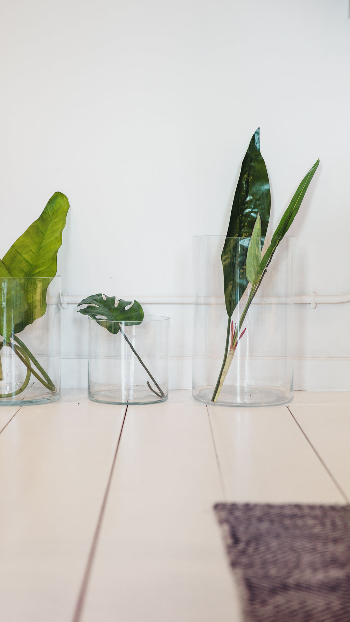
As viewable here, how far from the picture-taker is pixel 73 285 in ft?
3.64

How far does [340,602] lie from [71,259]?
0.91 meters

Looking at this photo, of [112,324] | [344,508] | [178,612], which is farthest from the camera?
[112,324]

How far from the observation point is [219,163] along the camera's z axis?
110 centimetres

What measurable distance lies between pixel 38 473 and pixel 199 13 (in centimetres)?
106

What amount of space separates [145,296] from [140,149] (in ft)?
1.15

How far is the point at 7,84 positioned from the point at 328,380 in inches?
41.1

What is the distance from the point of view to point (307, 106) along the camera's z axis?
3.60 ft

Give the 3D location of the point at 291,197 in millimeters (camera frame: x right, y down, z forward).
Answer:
(278, -270, 1104)

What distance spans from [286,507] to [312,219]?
0.76 meters

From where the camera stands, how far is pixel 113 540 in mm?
447

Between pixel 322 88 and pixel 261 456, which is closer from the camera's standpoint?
pixel 261 456

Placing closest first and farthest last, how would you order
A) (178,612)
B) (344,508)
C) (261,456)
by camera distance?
(178,612)
(344,508)
(261,456)

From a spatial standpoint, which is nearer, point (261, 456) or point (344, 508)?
point (344, 508)

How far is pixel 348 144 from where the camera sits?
1099 millimetres

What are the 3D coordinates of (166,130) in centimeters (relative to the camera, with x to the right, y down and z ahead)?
(-2, -43, 110)

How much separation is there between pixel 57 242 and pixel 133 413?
404 mm

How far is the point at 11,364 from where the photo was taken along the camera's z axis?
0.97 metres

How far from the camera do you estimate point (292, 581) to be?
1.22 ft

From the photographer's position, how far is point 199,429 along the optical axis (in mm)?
810

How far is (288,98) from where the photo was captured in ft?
3.60

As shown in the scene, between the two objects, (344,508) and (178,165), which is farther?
(178,165)

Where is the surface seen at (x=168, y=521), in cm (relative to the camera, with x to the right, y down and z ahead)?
(-1, 22, 49)
